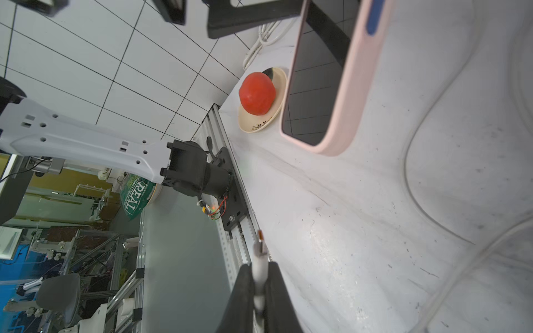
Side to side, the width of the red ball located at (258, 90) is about 7.3 centimeters.
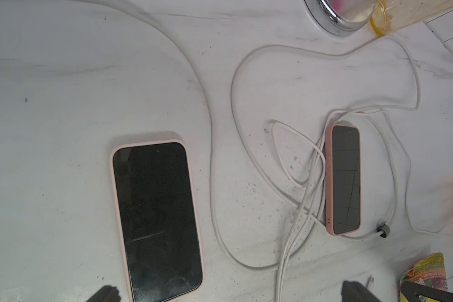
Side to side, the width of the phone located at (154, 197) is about 7.6 centimeters.
